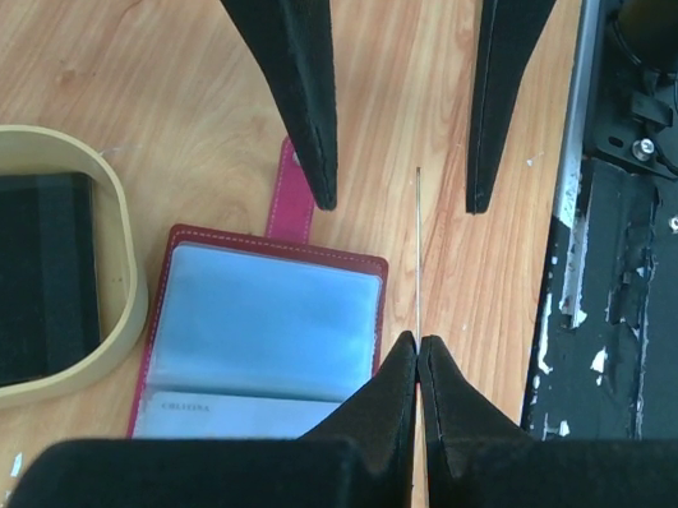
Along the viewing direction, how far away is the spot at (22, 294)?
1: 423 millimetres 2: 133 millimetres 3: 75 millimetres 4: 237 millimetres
4
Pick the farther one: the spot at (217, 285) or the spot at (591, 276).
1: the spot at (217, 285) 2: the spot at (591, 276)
2
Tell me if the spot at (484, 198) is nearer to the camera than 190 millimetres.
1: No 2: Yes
2
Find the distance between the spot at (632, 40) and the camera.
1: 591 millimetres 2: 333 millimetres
2
